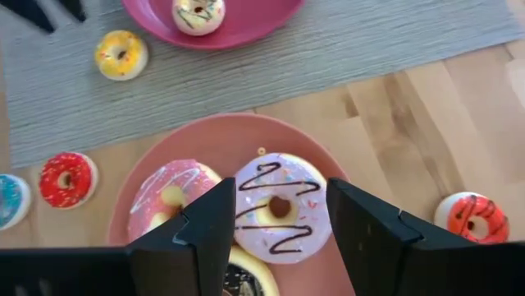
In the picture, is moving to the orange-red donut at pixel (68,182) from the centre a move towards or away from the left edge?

towards

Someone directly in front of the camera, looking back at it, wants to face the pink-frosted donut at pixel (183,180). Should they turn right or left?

right

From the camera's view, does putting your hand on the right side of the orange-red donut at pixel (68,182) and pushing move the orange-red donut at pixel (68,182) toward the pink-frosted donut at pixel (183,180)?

no

